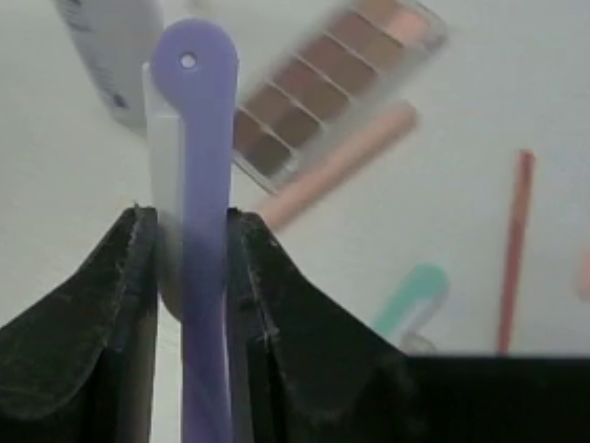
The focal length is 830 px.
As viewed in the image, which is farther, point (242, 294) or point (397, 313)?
point (397, 313)

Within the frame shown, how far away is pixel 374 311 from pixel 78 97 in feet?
0.602

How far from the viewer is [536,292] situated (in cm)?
37.4

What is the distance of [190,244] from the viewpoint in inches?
5.64

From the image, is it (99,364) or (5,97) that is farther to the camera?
(5,97)

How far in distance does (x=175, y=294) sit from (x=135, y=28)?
245mm

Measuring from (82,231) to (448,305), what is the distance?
0.170 meters

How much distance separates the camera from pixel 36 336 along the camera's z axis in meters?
0.086

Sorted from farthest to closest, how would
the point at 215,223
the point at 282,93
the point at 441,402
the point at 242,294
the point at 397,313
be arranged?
the point at 282,93 → the point at 397,313 → the point at 215,223 → the point at 242,294 → the point at 441,402

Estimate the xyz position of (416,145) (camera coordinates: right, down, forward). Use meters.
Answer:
(0.057, -0.036, 0.400)

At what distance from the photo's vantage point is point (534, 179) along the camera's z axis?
391 mm

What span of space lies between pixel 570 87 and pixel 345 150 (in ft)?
0.364

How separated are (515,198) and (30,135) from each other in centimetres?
23.7

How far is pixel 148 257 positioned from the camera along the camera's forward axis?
11.8 centimetres

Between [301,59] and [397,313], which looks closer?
[397,313]

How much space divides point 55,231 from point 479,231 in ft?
0.645

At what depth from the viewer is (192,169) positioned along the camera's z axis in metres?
0.139

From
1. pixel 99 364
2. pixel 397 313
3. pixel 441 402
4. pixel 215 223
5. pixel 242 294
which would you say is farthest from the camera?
pixel 397 313

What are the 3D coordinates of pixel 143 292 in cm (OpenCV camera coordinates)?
(-2.0, 0.9, 11.0)

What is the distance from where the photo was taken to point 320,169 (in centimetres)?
39.7

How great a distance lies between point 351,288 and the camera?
0.378 meters

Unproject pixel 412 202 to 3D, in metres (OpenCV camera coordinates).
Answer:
(0.053, -0.009, 0.390)

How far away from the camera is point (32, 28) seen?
0.436m
